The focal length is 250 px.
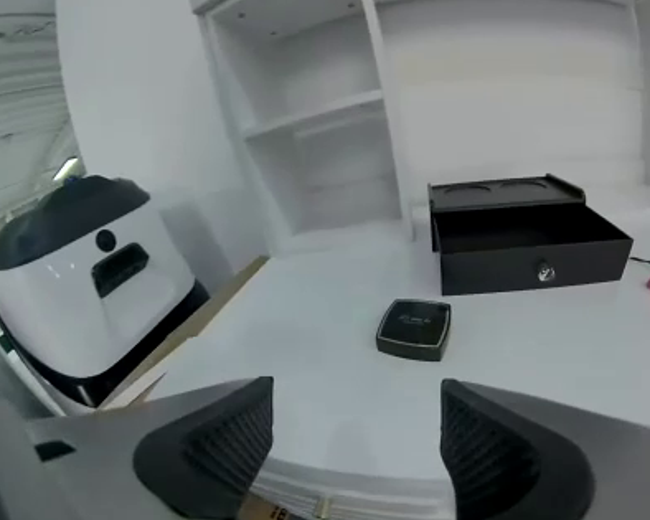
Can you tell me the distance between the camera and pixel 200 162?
0.76 m

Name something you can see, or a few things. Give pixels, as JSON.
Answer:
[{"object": "matte black rectangular box", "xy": [528, 245]}]

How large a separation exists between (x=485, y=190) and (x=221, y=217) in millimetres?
778

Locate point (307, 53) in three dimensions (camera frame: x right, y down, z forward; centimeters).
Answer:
(-5.2, -49.6, 50.8)

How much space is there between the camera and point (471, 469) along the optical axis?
5.8cm

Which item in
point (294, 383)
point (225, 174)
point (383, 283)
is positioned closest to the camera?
point (294, 383)

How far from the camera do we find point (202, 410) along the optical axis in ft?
0.20

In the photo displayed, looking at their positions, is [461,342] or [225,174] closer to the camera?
[461,342]

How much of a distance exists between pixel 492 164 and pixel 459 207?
0.30 meters

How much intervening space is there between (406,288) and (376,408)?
0.17 metres

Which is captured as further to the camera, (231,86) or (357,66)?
(357,66)

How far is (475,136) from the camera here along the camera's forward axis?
48.9 cm

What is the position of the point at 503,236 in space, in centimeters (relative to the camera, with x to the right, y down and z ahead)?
(27.5, -3.7, 32.8)

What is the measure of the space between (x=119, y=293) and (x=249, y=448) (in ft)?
2.19

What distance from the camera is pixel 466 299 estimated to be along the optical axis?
25.8cm

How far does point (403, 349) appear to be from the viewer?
21.1 cm

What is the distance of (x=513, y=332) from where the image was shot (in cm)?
19.5

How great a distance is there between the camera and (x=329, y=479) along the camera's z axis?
141 millimetres
